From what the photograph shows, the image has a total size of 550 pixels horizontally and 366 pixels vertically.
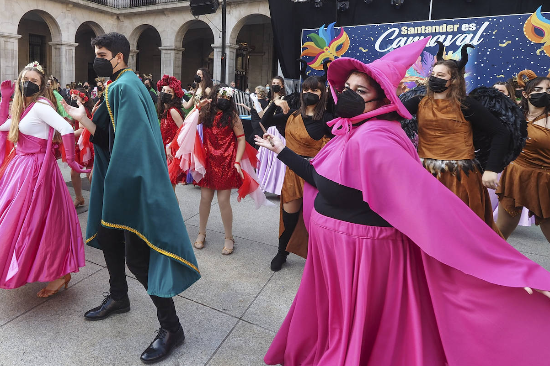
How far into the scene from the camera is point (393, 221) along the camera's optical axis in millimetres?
1585

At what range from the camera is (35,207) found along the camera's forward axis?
293cm

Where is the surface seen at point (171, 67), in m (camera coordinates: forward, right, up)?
(21.44, -5.62, 6.31)

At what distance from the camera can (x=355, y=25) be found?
11.1m

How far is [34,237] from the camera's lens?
2.85 m

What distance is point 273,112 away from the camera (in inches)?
161

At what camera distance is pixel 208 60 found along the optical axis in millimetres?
26602

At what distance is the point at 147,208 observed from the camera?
2174 mm

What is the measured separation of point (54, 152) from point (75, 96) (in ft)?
1.71

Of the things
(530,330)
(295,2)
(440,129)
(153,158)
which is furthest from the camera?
(295,2)

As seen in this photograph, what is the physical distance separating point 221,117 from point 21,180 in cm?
197

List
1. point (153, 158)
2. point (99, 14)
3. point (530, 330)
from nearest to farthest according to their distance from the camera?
1. point (530, 330)
2. point (153, 158)
3. point (99, 14)

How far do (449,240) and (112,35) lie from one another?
224 centimetres

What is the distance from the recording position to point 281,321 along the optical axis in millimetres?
2838

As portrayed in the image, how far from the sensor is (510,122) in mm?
2919

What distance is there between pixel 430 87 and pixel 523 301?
189cm

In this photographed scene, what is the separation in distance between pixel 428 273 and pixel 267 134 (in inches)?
46.1

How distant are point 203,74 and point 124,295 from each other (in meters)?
2.66

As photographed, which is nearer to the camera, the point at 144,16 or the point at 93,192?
the point at 93,192

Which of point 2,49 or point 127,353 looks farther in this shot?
point 2,49

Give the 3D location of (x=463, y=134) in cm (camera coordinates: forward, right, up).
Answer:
(294, 143, 36)

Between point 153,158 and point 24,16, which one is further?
point 24,16

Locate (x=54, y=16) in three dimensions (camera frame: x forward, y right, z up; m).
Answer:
(19.89, -11.08, 8.36)
